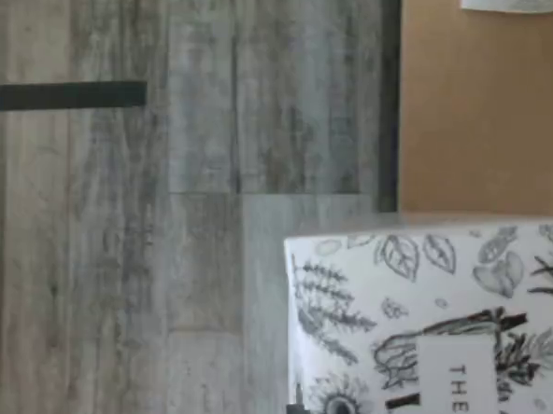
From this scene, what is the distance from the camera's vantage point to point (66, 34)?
1.346 ft

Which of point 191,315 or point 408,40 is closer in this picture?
point 408,40

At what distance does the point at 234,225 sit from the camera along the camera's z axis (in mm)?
400

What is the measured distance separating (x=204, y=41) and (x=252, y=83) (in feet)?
0.151

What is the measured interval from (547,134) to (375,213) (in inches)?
4.82

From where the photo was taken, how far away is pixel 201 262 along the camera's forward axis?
15.73 inches

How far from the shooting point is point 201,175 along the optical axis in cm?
40.2

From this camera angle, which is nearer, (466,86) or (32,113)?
(466,86)

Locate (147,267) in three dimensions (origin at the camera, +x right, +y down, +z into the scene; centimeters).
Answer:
(-9.2, 4.3, 40.1)

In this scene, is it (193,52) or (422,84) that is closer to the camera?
(422,84)

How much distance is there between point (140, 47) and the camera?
407 mm

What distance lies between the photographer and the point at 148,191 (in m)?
0.403

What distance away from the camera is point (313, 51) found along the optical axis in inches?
15.82

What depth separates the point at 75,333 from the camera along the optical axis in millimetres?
402

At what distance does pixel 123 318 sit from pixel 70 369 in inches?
2.05

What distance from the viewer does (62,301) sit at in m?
0.403

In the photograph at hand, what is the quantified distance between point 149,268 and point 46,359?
0.320 ft

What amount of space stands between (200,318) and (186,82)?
16.8 cm

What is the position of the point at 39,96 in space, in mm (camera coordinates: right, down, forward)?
(-170, -79, 410)

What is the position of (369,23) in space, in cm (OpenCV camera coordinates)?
(6.6, -13.0, 40.1)

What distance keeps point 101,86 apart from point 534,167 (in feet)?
0.959
